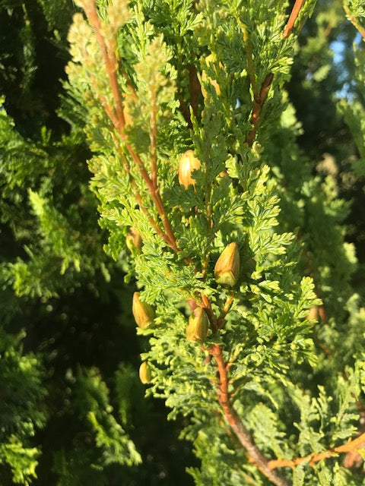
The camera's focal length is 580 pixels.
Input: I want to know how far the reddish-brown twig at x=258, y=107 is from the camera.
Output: 0.299 m
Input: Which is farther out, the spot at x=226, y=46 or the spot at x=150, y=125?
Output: the spot at x=226, y=46
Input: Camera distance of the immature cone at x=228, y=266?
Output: 0.271 m
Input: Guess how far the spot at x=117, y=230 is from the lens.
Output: 0.341 m
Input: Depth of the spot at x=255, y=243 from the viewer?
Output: 0.285 m
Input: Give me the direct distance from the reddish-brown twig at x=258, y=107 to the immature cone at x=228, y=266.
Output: 0.087 m
